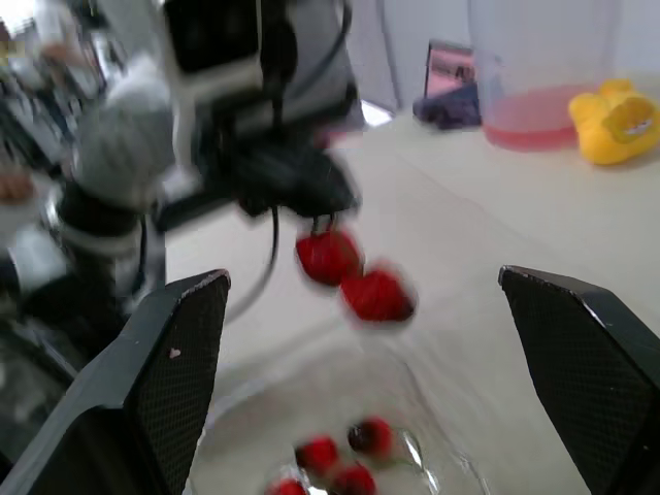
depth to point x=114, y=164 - 26.8cm
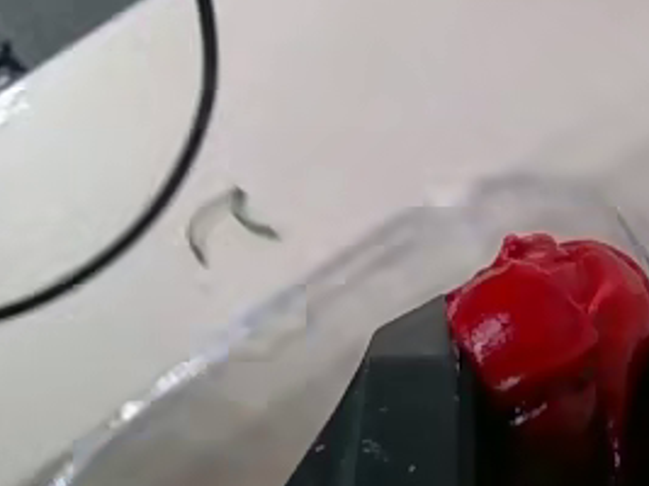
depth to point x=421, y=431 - 6.9cm
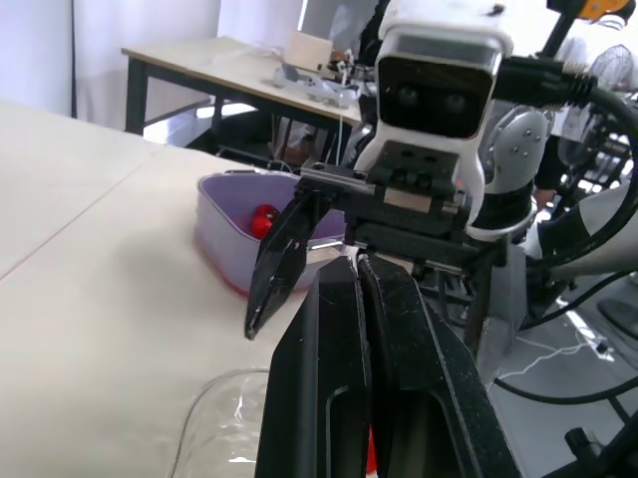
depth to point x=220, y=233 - 37.2cm
